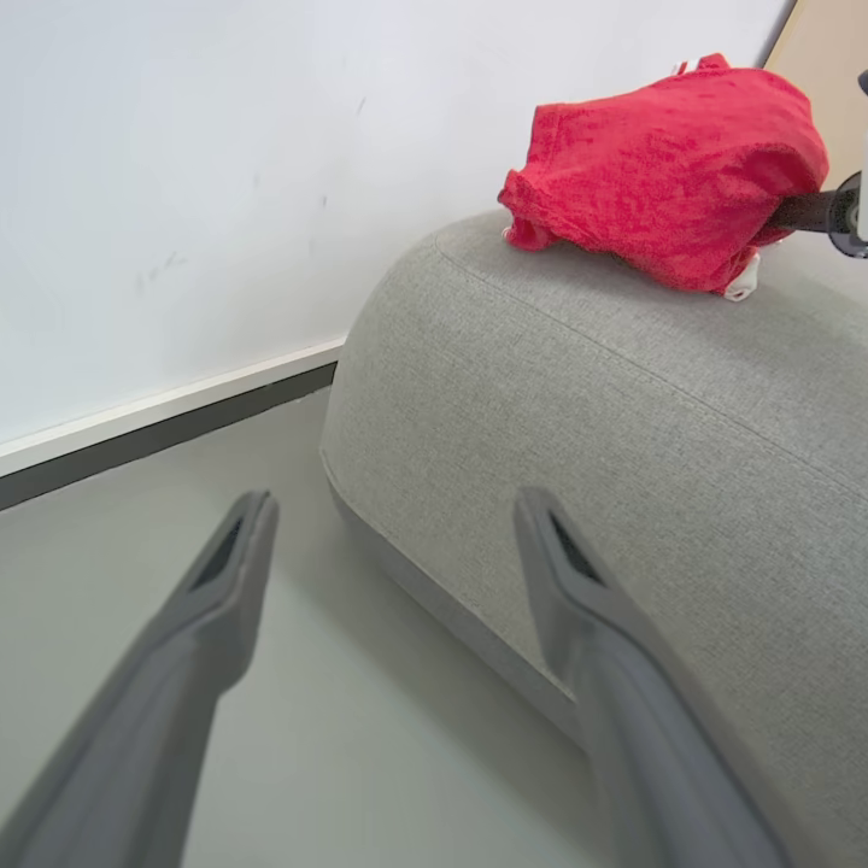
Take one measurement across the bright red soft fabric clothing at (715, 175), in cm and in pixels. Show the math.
Actual size ≈ 17.5 cm
Opposite edges: (531, 129), (825, 203)
Size in the image = √((825 - 531)² + (203 - 129)²) = 303 px
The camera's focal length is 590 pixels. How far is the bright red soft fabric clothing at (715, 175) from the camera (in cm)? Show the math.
Depth = focal length · actual size / size in the image = 590 · 17.5 / 303 = 34.1 cm
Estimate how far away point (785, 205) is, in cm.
34.4
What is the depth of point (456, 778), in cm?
45.9
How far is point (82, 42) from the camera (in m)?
0.389
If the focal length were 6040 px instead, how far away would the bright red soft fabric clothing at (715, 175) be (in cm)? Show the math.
Depth = focal length · actual size / size in the image = 6040 · 17.5 / 303 = 348.8 cm
